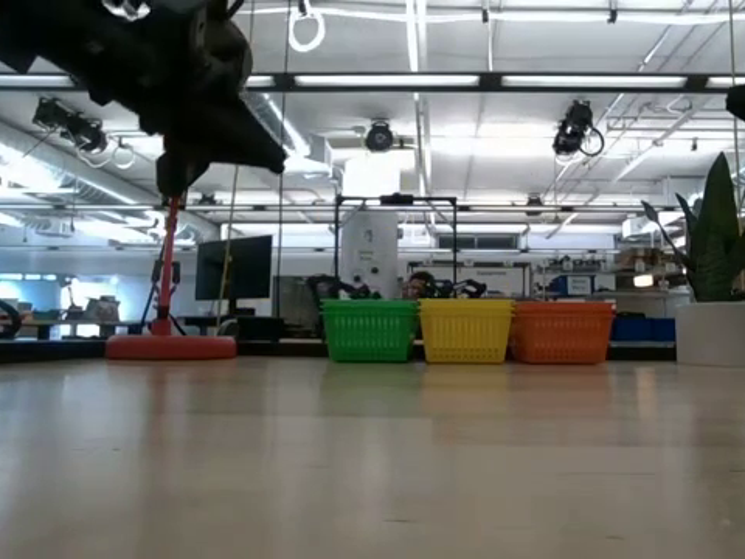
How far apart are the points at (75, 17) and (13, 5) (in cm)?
4.1
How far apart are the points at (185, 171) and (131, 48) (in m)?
0.113
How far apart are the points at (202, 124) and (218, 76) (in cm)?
3.7
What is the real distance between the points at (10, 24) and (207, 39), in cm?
12.9
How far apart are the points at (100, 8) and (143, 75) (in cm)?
6.5
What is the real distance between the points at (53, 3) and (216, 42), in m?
0.106
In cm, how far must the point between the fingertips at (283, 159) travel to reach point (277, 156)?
1.0
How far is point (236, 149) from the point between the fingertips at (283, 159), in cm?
3.6
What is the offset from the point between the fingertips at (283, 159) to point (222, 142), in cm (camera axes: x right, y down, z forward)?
-4.6, -1.2, -0.7
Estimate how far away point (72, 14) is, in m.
0.358
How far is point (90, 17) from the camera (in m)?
0.360
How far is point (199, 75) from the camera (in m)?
0.362
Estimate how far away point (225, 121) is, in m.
0.374
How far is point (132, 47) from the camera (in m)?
0.363
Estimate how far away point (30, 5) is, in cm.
35.3
